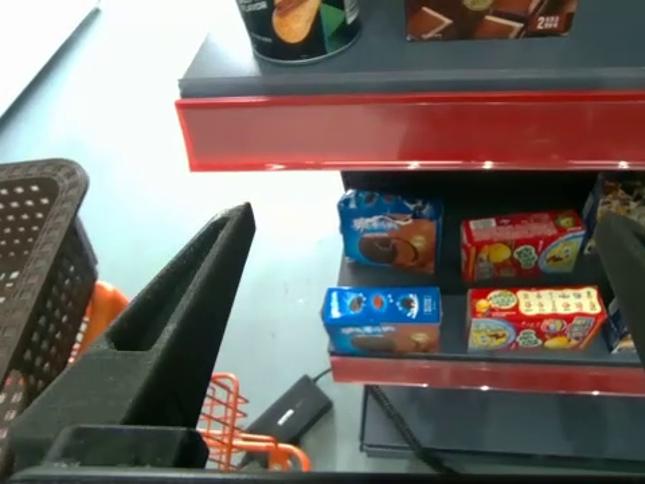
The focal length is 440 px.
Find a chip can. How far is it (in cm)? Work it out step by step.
Pixel: (301, 31)
Endpoints: (247, 31), (359, 31)
Span in pixels = 359 - 247 = 112 px
Real span: about 6.0 cm
Depth = focal length * real span / span in pixels = 440 * 6.0 / 112 = 23.6 cm
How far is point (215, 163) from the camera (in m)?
0.25
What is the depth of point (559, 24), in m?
0.23
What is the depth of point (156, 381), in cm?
7.7
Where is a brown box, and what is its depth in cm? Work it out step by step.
Pixel: (441, 19)
Endpoints: (406, 20), (571, 20)
Span in pixels = 571 - 406 = 165 px
Real span: about 8.6 cm
Depth = focal length * real span / span in pixels = 440 * 8.6 / 165 = 22.9 cm
